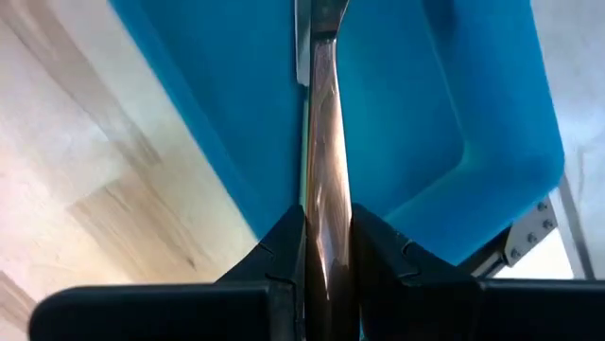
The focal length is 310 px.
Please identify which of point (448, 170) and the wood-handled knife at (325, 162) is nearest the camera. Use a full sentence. Between the wood-handled knife at (325, 162) and point (448, 170), the nearer to the camera turns out to be the wood-handled knife at (325, 162).
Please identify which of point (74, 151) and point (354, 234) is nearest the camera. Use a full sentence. Between point (354, 234) and point (74, 151), the nearer to the camera turns out to be point (354, 234).
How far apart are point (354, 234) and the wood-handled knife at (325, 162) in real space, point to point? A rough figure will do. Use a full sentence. The segment joining point (354, 234) and the wood-handled knife at (325, 162) has a length of 2 centimeters.
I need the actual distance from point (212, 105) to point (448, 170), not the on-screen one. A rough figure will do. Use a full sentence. The distance of point (212, 105) from point (448, 170) is about 18 centimeters.
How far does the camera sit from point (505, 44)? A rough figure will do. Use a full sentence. Point (505, 44) appears at a camera distance of 18 centimeters.
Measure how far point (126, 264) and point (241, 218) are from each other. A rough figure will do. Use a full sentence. distance from point (126, 264) to point (241, 218) is roughly 7 centimeters
